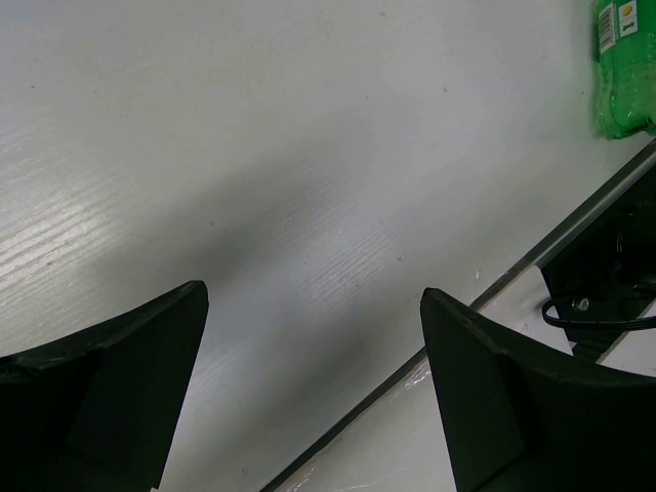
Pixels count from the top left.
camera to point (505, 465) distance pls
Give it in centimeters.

7.9 centimeters

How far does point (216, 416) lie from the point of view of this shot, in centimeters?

21.5 centimeters

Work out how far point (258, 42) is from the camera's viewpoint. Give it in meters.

0.215 meters

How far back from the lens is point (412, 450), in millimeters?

264 millimeters

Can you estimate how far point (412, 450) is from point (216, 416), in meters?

0.133 meters

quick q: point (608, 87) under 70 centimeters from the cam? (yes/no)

yes

